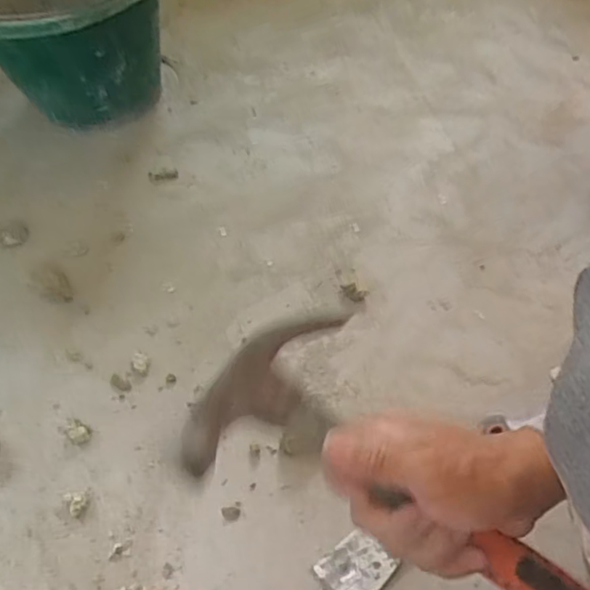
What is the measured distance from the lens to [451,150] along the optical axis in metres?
0.71

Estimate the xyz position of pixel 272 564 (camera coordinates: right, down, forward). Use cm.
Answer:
(-1.8, 21.2, 44.6)

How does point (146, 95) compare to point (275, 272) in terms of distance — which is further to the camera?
point (146, 95)

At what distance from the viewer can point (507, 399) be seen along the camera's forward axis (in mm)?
517

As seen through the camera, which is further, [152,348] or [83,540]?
[152,348]

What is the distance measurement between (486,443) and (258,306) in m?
0.32

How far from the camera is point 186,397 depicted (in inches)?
21.02

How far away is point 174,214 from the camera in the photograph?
25.80 inches

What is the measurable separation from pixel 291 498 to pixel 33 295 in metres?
0.33

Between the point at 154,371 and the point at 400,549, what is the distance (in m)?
0.31

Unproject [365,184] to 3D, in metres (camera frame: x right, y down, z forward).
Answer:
(0.082, -0.128, 0.677)

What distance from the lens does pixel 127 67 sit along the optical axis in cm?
66.8

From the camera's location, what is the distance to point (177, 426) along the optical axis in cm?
52.1

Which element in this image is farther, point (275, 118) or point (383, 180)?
point (275, 118)

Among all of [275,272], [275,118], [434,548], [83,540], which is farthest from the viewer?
[275,118]

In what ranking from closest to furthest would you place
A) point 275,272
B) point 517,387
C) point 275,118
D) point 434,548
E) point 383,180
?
1. point 434,548
2. point 517,387
3. point 275,272
4. point 383,180
5. point 275,118

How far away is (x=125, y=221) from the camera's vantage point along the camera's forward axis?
0.64 meters

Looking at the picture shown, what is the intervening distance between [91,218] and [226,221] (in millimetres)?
153

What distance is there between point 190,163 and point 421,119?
0.948ft

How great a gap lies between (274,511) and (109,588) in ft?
0.46

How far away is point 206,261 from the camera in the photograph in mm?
617

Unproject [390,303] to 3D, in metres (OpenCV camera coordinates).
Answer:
(0.095, 0.009, 0.573)

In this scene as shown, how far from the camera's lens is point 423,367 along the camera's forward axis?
0.54m
